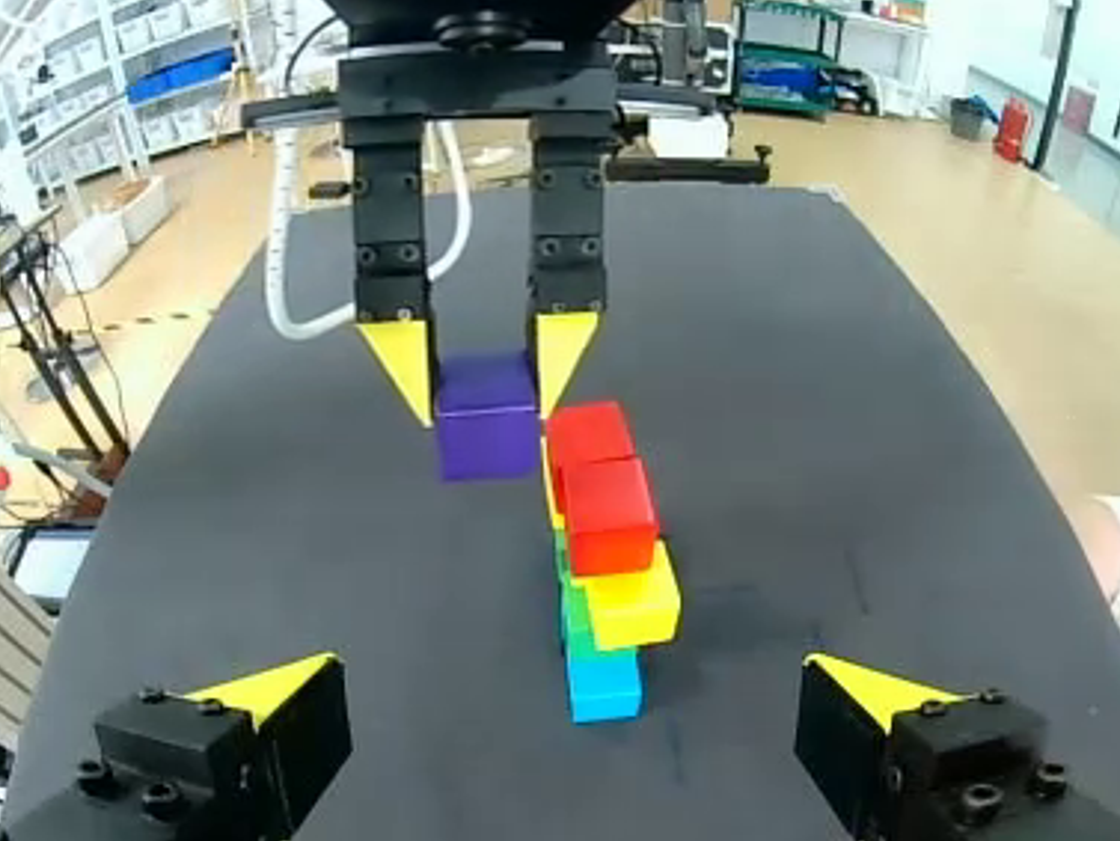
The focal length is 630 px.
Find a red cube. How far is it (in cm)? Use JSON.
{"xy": [613, 512], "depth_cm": 21.4}
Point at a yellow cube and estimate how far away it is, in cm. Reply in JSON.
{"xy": [631, 607], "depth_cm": 22.1}
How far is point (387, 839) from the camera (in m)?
0.227
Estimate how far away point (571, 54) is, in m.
0.145
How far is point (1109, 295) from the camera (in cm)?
212.3
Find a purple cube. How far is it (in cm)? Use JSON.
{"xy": [488, 423], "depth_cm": 18.7}
